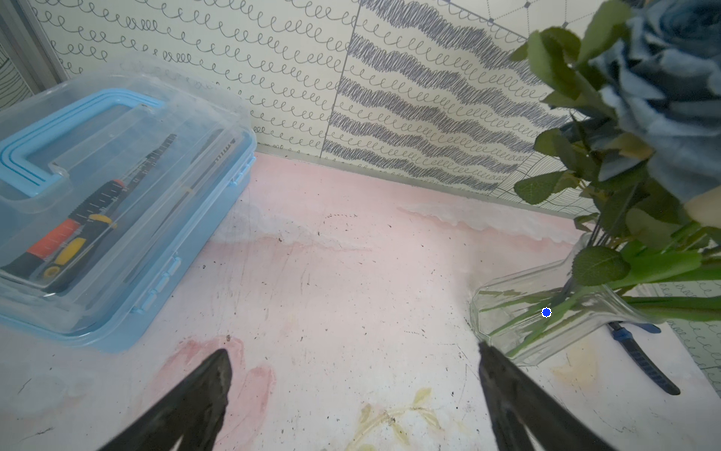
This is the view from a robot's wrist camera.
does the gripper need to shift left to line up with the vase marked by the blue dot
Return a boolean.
false
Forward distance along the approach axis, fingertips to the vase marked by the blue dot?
0.158 metres
